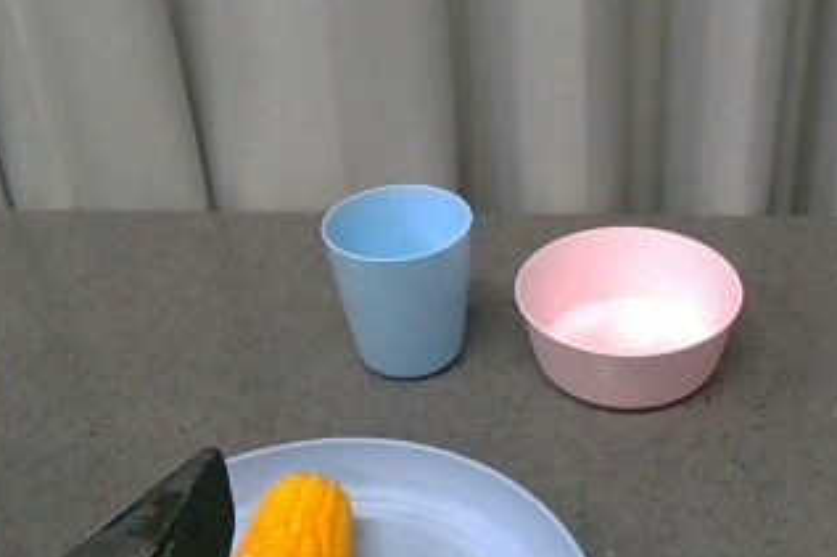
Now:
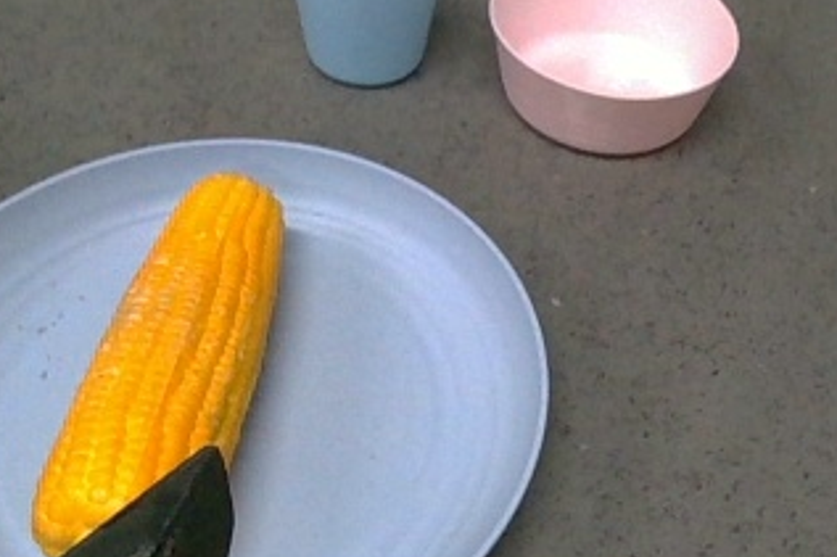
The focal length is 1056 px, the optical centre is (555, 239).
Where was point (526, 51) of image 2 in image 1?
[554, 326]
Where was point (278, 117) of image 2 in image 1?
[338, 417]
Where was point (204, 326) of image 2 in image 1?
out of view
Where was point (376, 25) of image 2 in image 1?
[417, 322]
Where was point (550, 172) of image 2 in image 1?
[590, 433]
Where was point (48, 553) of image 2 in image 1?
out of view
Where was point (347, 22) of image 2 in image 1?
[391, 324]
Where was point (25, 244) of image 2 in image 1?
out of view
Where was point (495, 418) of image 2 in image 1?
out of view
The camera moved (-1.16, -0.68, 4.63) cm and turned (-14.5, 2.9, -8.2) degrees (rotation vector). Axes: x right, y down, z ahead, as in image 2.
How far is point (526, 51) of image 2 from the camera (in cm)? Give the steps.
Match in image 1: (554, 326)
Lens distortion: small
With the camera's turn undone = (554, 326) rotated by (14.5, -2.9, 8.2) degrees = (507, 53)
Disparity in x = 507 − 526 = -19 px
Pixels from centre = 507 − 555 = -48 px
Depth = (focal length × move right − pixels from centre × move ahead) ÷ disparity = (1056 × (-1.16) − (-48) × 4.63) ÷ (-19) = (-1224.96 − (-222.24)) ÷ (-19) = -1002.72 ÷ (-19) = 52.8 cm
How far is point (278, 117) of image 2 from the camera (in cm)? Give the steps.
Match in image 1: (338, 417)
Lens distortion: small
With the camera's turn undone = (338, 417) rotated by (14.5, -2.9, 8.2) degrees = (279, 112)
Disparity in y = 112 − 117 = -5 px, too small to triangulate
Estimated depth ≈ 48.3 cm
